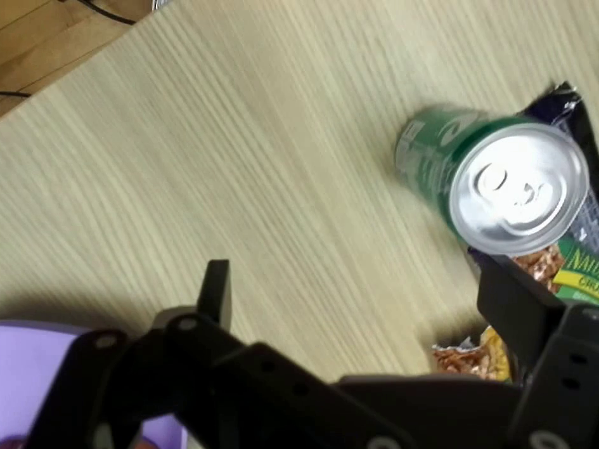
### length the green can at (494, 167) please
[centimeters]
roughly 9.4 centimeters

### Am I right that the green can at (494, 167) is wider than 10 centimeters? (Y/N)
N

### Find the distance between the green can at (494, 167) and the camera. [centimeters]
roughly 18.5 centimeters

